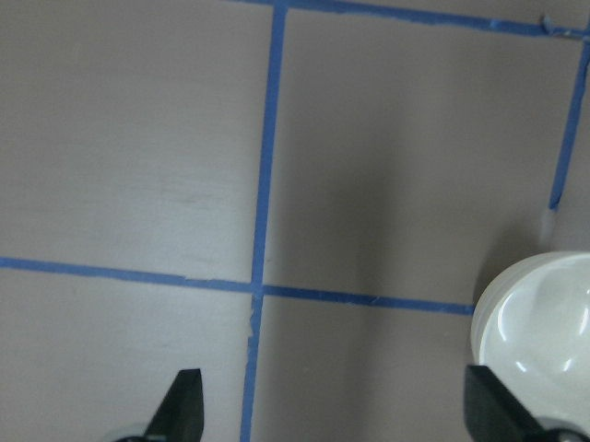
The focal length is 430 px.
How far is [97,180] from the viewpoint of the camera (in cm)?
35.9

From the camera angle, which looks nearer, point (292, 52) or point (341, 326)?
point (292, 52)

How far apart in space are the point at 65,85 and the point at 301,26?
0.195m

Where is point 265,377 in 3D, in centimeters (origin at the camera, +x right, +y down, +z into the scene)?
(-3.0, 14.3, 39.5)

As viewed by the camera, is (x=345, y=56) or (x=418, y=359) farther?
(x=418, y=359)

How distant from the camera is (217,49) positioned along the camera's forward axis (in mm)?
338

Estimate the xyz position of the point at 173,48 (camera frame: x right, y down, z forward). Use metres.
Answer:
(-0.098, -0.138, 0.338)

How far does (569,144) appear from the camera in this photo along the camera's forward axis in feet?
1.156

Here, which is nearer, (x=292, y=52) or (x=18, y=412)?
(x=292, y=52)

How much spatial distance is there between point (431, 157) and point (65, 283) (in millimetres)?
334

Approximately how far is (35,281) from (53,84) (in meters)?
0.171

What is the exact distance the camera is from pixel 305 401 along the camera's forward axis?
0.400m

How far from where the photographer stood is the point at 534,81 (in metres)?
0.343

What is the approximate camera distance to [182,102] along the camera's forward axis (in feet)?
1.137

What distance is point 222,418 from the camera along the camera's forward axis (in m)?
0.404

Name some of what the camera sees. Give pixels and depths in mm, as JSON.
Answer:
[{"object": "bowl", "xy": [545, 318], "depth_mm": 380}]

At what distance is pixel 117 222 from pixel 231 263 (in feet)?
0.340

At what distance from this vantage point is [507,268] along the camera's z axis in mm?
350
